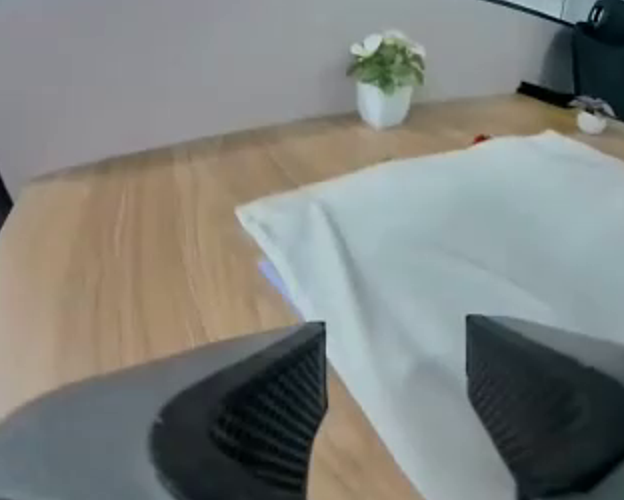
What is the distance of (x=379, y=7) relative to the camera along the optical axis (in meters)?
0.38

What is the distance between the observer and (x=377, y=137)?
410mm

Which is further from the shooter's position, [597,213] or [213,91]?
[213,91]

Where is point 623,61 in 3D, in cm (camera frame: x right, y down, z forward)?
(112.1, -64.6, 58.5)

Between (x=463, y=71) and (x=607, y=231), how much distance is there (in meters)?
0.51

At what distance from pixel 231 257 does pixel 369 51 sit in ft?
1.13

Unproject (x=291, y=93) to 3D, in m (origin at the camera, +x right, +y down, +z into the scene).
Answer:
(-0.041, -0.239, 0.432)

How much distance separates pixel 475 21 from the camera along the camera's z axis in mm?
456

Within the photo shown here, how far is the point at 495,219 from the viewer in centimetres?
24.1

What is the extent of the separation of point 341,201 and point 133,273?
0.18 m

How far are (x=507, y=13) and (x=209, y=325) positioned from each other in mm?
827

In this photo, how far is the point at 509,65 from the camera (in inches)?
22.84

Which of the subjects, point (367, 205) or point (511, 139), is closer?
point (367, 205)

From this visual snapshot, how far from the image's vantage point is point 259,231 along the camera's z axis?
0.25 m

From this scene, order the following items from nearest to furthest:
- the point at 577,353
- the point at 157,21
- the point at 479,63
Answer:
1. the point at 577,353
2. the point at 157,21
3. the point at 479,63

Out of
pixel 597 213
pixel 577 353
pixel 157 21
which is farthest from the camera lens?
pixel 157 21

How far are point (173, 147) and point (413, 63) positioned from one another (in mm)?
365

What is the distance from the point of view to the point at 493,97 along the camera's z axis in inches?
23.64

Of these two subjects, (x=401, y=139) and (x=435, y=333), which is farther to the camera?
(x=401, y=139)

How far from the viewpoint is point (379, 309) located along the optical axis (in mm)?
185

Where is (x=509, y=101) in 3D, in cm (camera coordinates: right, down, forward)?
(47.9, -35.7, 57.7)

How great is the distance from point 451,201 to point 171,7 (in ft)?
1.31

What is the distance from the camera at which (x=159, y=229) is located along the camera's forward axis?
27.4 cm
